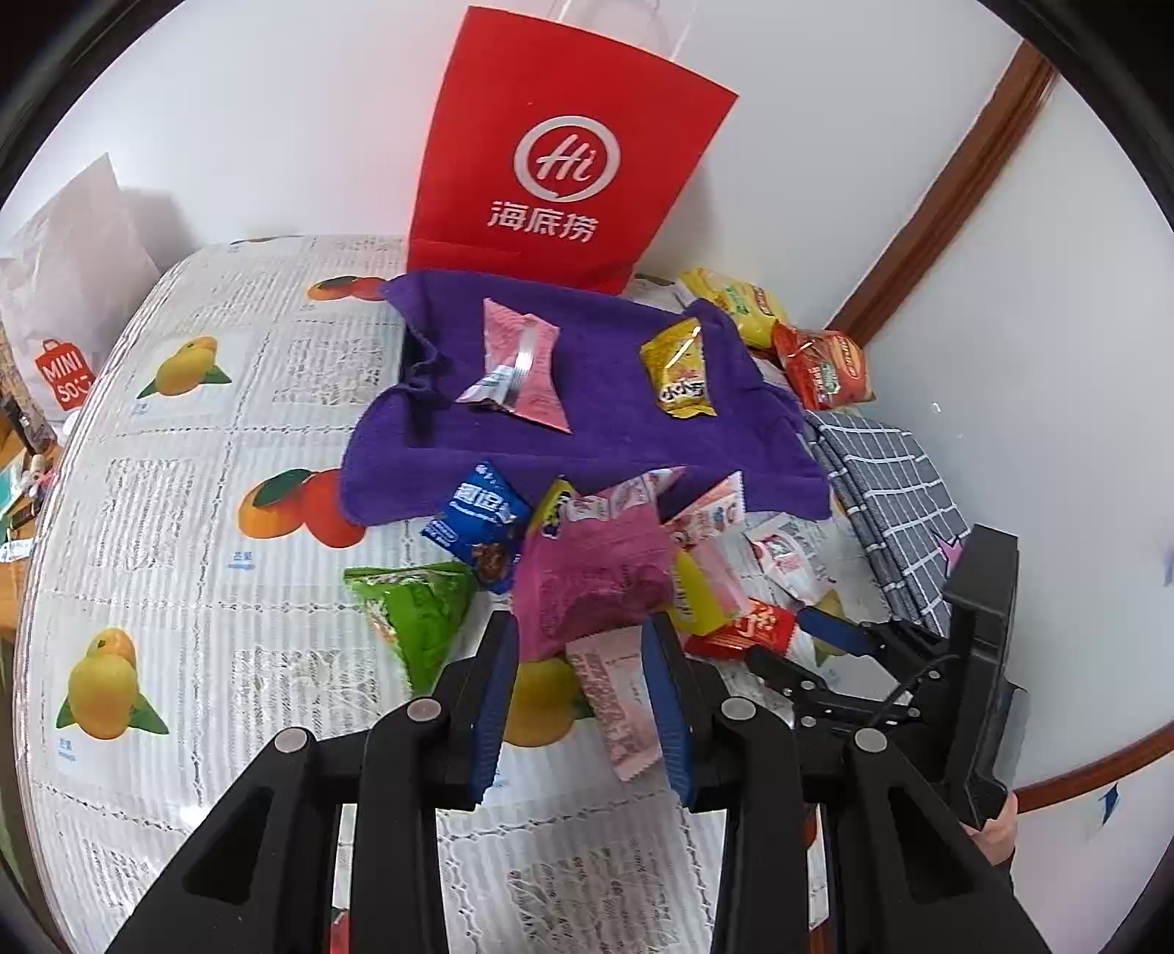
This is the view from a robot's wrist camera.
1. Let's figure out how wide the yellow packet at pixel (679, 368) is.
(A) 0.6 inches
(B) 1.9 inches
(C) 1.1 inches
(B)
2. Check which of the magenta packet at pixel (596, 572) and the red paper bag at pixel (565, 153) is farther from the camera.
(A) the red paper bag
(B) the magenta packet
(A)
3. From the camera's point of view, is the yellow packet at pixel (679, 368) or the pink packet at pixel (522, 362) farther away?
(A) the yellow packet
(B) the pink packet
(A)
